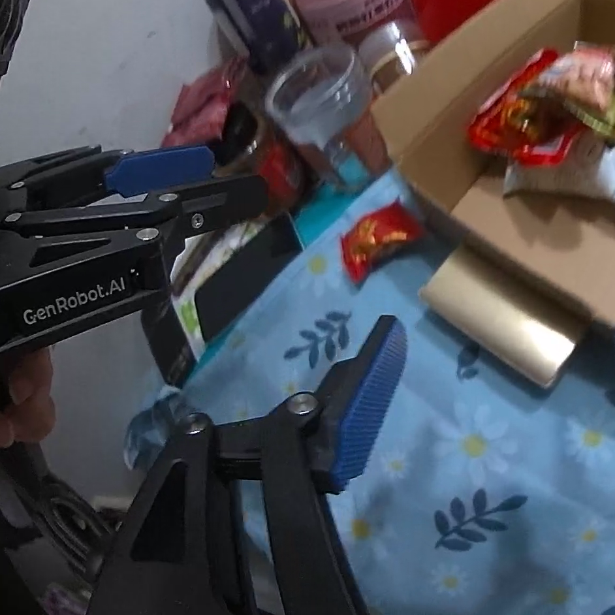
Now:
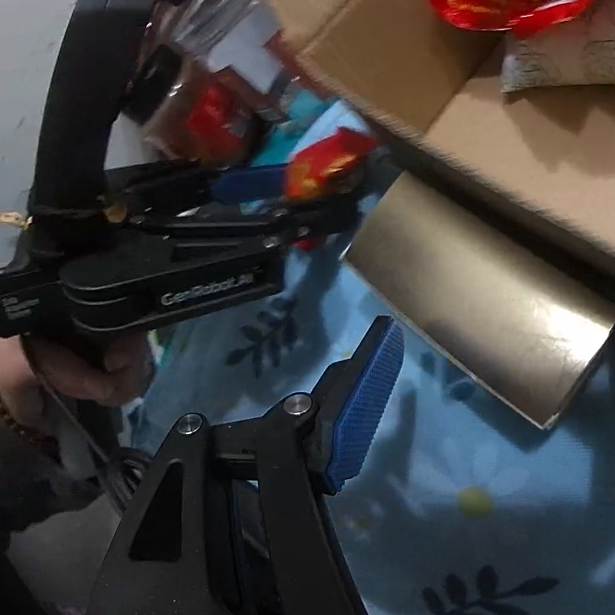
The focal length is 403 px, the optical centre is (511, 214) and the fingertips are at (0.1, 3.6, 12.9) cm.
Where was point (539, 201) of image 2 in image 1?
[521, 260]
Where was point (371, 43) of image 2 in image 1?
[431, 156]
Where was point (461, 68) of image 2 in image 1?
[475, 167]
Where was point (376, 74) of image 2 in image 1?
[430, 172]
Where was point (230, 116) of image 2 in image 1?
[288, 170]
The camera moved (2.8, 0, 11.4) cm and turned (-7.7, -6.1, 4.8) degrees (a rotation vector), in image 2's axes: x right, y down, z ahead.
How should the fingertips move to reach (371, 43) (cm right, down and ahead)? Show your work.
Same point in image 1: (431, 156)
Lens distortion: too large to triangulate
Depth ≈ 14.7 cm
Right of the camera ≈ -5.7 cm
Down from the camera ≈ -7.0 cm
Offset = (right, down, depth) - fingertips = (-5.7, -7.0, 14.7) - (0.1, 3.6, 12.9) = (-5.8, -10.6, 1.8) cm
If I closed now, would that point be between the fingertips? no
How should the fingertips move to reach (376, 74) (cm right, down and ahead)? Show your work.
Same point in image 1: (430, 172)
Lens distortion: too large to triangulate
Depth ≈ 15.7 cm
Right of the camera ≈ -5.7 cm
Down from the camera ≈ -6.0 cm
Offset = (right, down, depth) - fingertips = (-5.7, -6.0, 15.7) - (0.1, 3.6, 12.9) = (-5.8, -9.6, 2.8) cm
If I closed now, would that point be between the fingertips? no
